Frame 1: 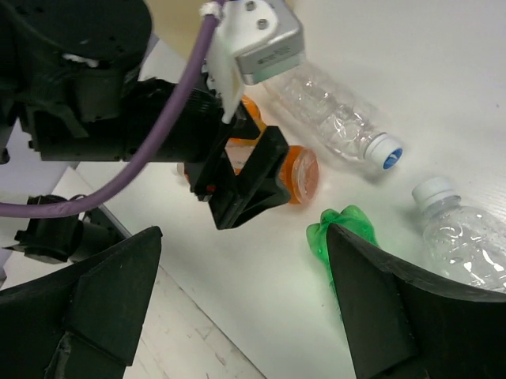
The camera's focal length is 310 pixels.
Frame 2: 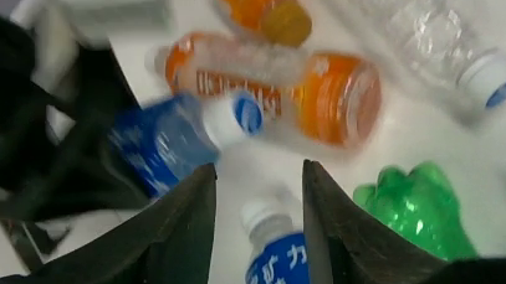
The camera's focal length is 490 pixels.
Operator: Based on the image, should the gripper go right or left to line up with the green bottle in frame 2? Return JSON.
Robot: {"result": "right"}
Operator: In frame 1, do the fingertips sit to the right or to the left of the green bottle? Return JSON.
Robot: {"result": "left"}
